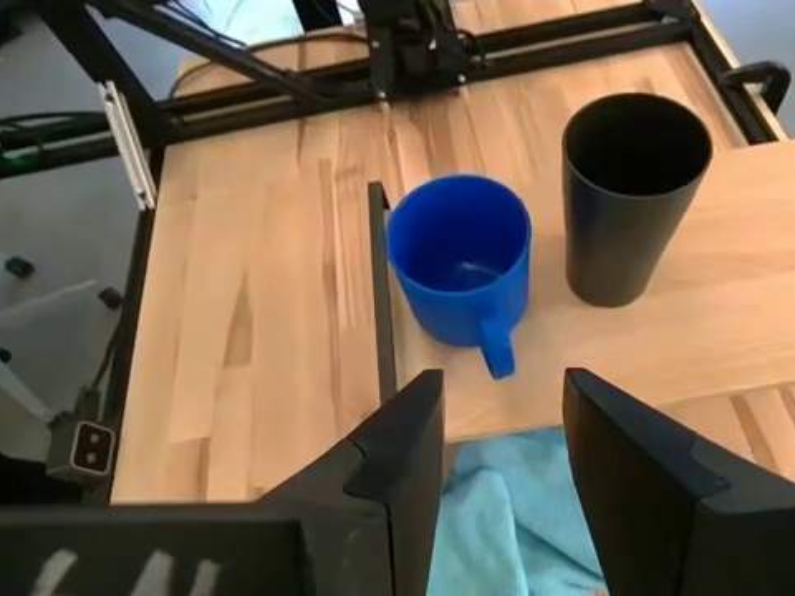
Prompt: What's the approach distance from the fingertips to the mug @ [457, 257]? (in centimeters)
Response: around 28 cm

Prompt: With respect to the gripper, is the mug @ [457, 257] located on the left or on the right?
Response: left

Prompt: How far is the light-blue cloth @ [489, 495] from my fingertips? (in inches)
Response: around 13 in

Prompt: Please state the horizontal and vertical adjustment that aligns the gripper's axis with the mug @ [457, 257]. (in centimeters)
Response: 1 cm left, 5 cm down

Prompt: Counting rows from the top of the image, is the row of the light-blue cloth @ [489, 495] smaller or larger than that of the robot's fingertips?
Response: larger

